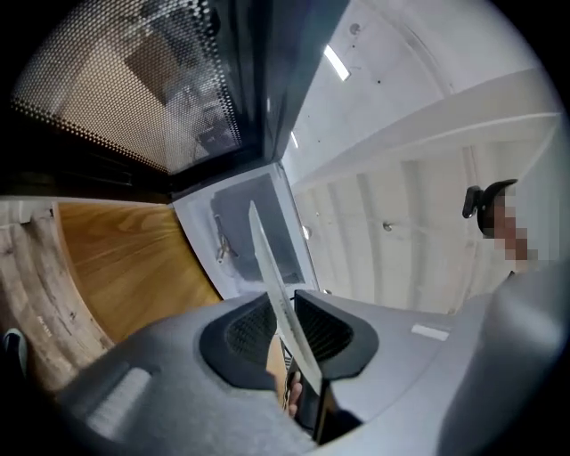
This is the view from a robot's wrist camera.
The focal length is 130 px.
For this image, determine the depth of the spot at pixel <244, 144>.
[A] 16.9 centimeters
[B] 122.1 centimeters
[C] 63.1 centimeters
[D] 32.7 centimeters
A
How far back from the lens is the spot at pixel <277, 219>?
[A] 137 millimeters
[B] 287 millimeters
B
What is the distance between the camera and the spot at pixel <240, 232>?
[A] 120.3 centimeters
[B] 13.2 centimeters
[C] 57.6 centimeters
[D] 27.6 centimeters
D
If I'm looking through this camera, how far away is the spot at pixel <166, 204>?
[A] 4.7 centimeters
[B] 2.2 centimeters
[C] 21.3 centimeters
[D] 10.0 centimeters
C
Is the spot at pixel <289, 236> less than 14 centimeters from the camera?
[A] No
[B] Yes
A
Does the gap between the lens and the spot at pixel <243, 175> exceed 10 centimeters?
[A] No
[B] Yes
B
